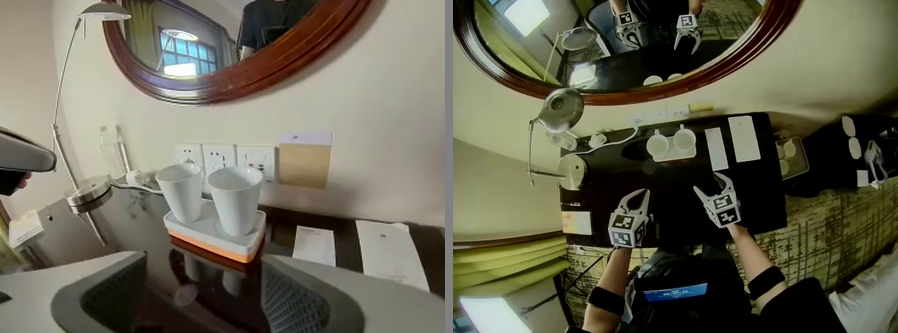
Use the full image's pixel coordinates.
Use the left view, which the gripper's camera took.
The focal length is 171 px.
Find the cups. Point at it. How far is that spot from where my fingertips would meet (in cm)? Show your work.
Where the fingertips would meet: at (194, 249), depth ≈ 10.7 cm
Cups: at (181, 192), depth ≈ 27.5 cm
Forward = object depth − fingertip depth = 27.5 − 10.7 = 16.8 cm
Right of the fingertips ≈ -3.3 cm
Down from the fingertips ≈ -1.4 cm
Total distance = √(forward² + right² + down²) = √(16.8² + (-3.3)² + (-1.4)²) = 17.2 cm
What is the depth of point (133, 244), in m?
0.325
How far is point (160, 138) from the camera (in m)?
0.523
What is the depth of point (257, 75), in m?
0.284
